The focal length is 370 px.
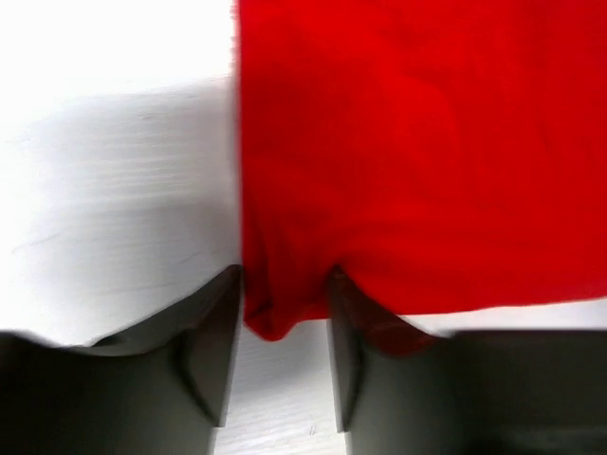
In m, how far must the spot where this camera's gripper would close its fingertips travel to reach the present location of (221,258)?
0.025

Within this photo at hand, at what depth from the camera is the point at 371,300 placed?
10.4 cm

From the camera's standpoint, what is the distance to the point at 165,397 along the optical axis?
0.235 feet

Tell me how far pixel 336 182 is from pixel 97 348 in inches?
3.97

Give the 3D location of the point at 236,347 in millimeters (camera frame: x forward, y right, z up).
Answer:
(163, -26, -51)

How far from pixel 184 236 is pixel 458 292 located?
123 mm

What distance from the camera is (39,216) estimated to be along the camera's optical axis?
12.6 centimetres

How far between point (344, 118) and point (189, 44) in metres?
0.058

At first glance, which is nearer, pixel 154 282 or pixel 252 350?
pixel 154 282

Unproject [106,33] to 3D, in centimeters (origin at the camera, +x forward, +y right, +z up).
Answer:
(11.2, -5.8, 6.0)

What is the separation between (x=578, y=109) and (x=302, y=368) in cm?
16.5

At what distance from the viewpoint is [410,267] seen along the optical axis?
159 mm

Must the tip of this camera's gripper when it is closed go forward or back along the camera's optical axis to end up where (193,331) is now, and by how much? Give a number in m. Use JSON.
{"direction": "back", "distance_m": 0.060}

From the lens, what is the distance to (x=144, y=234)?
137mm

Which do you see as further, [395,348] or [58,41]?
[58,41]

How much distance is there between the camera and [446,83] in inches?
5.59

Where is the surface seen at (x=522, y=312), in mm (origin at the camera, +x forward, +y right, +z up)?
(191, 117, -42)

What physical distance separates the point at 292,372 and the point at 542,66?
0.551 ft

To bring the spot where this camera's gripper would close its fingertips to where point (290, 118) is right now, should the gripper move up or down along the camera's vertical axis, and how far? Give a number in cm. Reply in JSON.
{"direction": "up", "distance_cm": 5.7}

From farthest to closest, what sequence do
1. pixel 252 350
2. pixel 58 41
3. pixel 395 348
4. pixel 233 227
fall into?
pixel 252 350 > pixel 233 227 > pixel 58 41 > pixel 395 348

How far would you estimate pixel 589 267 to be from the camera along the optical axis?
0.600 ft

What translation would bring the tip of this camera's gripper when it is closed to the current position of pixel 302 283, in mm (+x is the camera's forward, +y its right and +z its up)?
(1, 8, -5)

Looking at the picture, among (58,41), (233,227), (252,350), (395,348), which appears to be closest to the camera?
(395,348)

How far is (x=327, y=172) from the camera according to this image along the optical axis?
0.141 m

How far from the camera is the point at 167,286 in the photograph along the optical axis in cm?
14.6

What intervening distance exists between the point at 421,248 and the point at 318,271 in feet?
0.151
